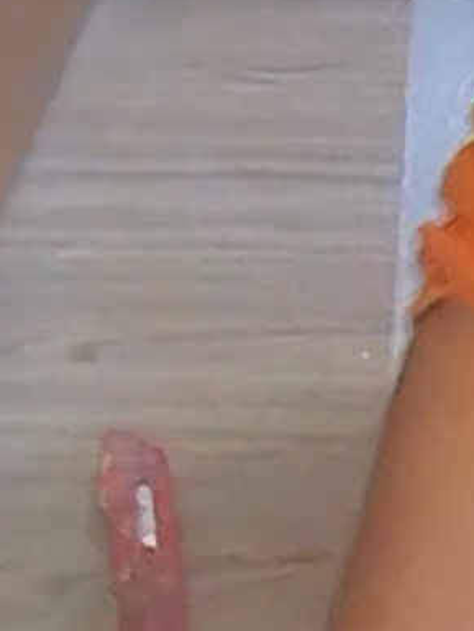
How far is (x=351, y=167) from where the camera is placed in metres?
0.777

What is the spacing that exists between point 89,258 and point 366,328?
17.0cm

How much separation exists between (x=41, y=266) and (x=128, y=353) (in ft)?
0.333

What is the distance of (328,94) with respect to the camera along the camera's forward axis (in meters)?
0.845

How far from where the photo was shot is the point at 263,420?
615mm

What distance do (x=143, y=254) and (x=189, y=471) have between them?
182mm

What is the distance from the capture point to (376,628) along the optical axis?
0.262 meters

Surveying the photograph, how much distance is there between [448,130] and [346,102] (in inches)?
2.81

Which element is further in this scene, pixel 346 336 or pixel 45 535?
pixel 346 336

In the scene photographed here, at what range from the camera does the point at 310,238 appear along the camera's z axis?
2.370ft

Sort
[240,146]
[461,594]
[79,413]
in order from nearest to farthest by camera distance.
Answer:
1. [461,594]
2. [79,413]
3. [240,146]

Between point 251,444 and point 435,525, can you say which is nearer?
point 435,525

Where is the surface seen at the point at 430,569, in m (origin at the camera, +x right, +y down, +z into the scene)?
(0.041, 0.054, 0.256)

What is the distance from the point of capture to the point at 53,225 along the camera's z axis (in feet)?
2.490

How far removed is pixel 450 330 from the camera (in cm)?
27.0

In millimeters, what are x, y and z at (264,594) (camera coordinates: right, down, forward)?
(12, 121, 532)

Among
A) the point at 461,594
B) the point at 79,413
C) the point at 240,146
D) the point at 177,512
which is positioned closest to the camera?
the point at 461,594

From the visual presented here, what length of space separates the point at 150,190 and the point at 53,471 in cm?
22.4

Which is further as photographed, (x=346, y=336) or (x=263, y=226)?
(x=263, y=226)

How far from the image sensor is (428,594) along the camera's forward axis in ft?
0.839

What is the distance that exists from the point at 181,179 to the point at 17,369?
17.8cm

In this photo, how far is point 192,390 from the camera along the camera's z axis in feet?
2.095

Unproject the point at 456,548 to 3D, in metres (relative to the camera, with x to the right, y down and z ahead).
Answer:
(0.046, 0.049, 0.256)
